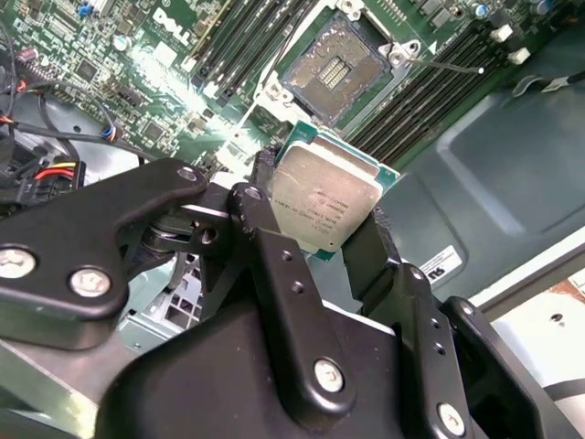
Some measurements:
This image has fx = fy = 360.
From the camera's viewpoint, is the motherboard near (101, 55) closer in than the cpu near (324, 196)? No.
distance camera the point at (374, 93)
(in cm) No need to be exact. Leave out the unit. 25
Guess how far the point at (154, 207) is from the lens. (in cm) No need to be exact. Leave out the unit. 9
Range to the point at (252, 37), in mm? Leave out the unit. 236
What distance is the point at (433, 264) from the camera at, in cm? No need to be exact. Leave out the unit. 20
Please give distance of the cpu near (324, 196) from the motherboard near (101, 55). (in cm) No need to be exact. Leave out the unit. 20
